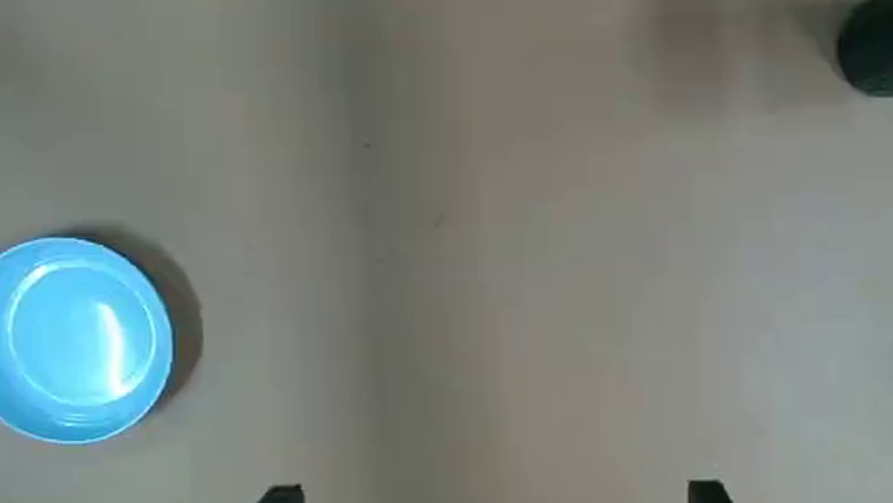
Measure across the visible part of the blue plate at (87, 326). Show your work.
Actual span ~ 19.7 cm
Opposite edges: (86, 242), (86, 443)
Span in pixels = 443 - 242 = 201 px
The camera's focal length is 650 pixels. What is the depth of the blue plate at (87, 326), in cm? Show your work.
Depth = focal length * actual span / span in pixels = 650 * 19.7 / 201 = 63.7 cm
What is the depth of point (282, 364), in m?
0.643
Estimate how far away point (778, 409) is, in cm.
65.7
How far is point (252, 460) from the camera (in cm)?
65.1
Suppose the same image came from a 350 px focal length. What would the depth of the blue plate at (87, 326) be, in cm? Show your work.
Depth = focal length * actual span / span in pixels = 350 * 19.7 / 201 = 34.3 cm
